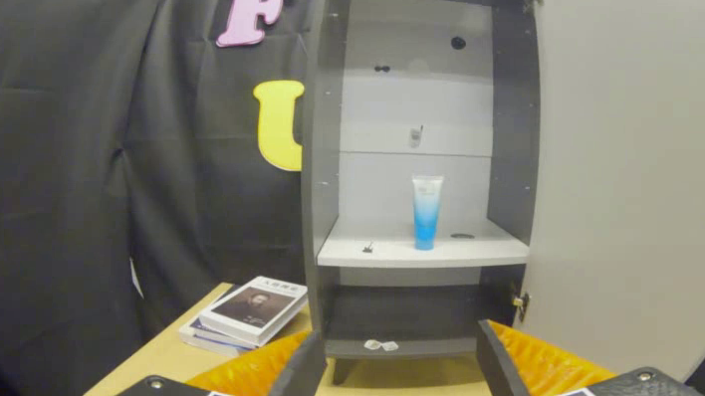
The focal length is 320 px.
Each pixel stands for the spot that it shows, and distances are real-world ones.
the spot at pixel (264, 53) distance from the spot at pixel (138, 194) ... 77.1 cm
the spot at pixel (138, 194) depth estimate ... 104.2 cm
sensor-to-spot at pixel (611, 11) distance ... 21.3 cm
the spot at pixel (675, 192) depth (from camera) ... 17.2 cm
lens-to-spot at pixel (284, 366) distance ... 11.5 cm
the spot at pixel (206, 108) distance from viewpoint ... 103.9 cm
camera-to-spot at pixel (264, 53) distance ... 102.0 cm
